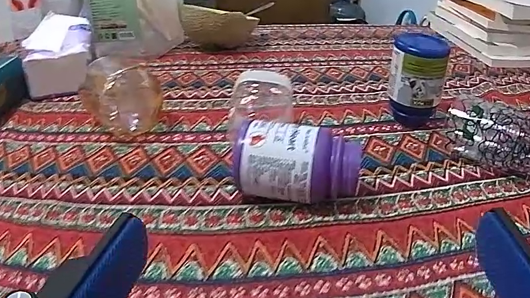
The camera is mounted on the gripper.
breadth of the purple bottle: 5.9 cm
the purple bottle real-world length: 9.7 cm
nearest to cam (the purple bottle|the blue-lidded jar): The purple bottle
